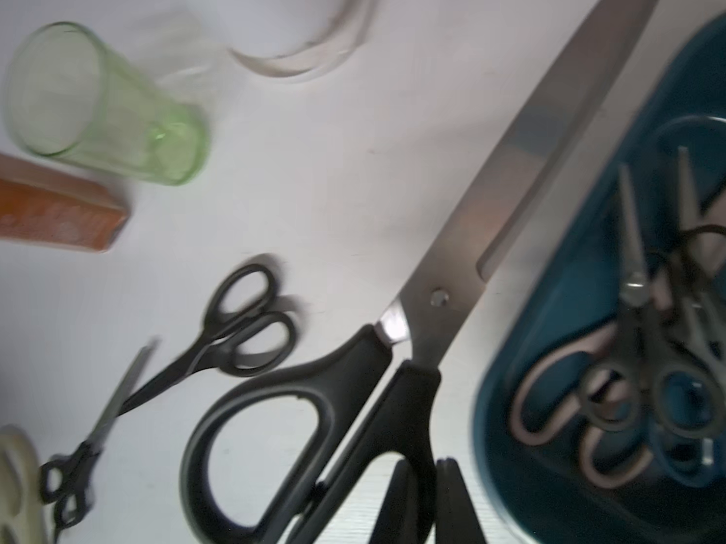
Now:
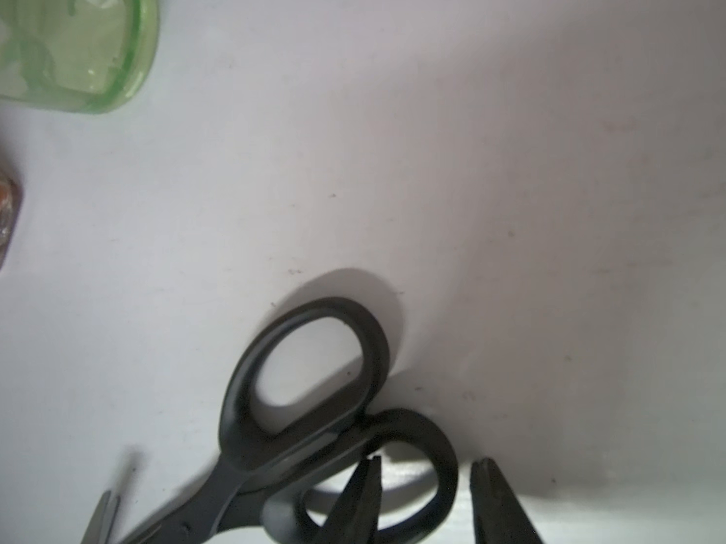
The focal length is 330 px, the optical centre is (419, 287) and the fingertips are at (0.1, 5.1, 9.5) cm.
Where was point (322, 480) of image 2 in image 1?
[242, 342]
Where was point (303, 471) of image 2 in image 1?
[235, 334]
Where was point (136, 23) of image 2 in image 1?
[200, 154]
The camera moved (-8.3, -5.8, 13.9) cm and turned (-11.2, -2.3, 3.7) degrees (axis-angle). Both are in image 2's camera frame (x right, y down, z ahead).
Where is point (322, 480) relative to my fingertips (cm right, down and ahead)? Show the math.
In image 1: (242, 342)
Lens distortion: small
With the camera's turn undone = (242, 342) rotated by (11.2, 2.3, -3.7) degrees = (263, 287)
Shift in y = 287 - 480 = -193 px
Pixels from centre = 287 - 287 = 0 px
Depth = (focal length · move down - pixels from centre · move ahead) / shift = (330 · (-5.8) - 0 · 13.9) / (-193) = (-1914 - 0) / (-193) = -1914 / (-193) = 9.9 cm
Right of the camera ≈ -2.9 cm
Down from the camera ≈ 5.4 cm
From the fingertips = (right, down, depth) - fingertips = (-2.9, 5.4, 9.9) - (0.1, 5.1, 9.5) = (-3.0, 0.3, 0.4) cm
Is that point where the fingertips would close? maybe
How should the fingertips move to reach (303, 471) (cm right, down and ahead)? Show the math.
In image 1: (235, 334)
Lens distortion: small
With the camera's turn undone = (235, 334) rotated by (11.2, 2.3, -3.7) degrees = (255, 280)
Shift in y = 280 - 471 = -191 px
Pixels from centre = 280 - 287 = -7 px
Depth = (focal length · move down - pixels from centre · move ahead) / shift = (330 · (-5.8) - (-7) · 13.9) / (-191) = (-1914 - (-97.3)) / (-191) = -1816.7 / (-191) = 9.5 cm
Right of the camera ≈ -3.4 cm
Down from the camera ≈ 4.9 cm
From the fingertips = (right, down, depth) - fingertips = (-3.4, 4.9, 9.5) - (0.1, 5.1, 9.5) = (-3.5, -0.2, 0.0) cm
Is that point where the fingertips would close? maybe
